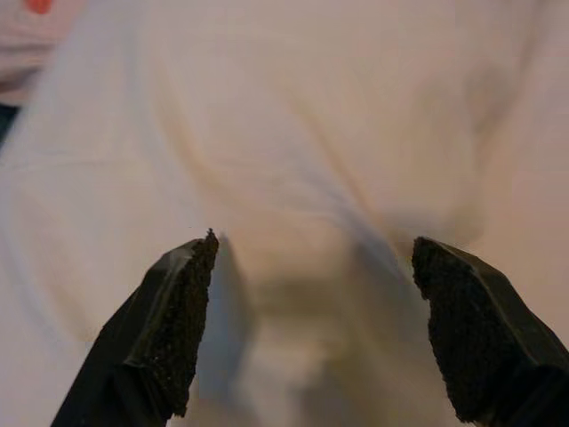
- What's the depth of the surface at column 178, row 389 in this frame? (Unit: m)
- Around 0.078 metres.
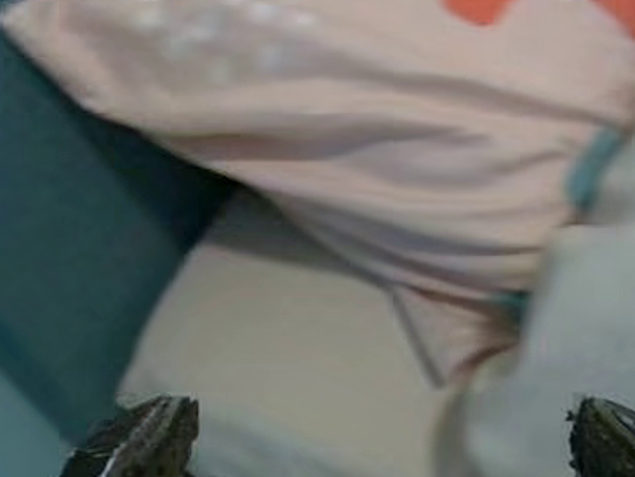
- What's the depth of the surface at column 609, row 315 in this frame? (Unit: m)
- Around 0.243 metres.
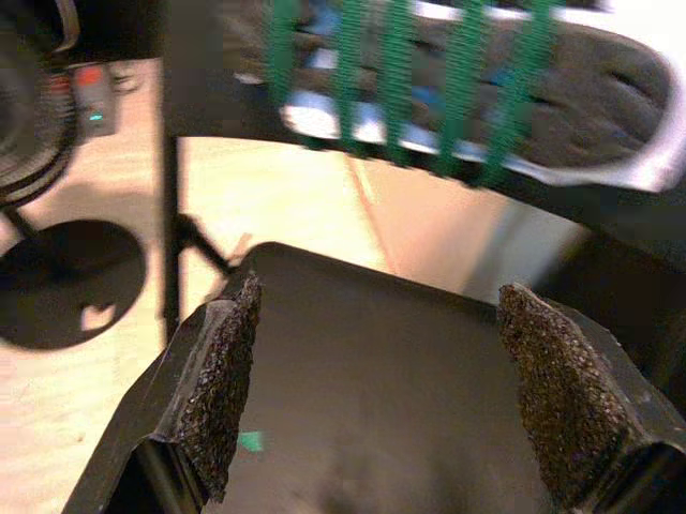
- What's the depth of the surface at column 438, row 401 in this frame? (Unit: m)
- Around 0.414 metres.
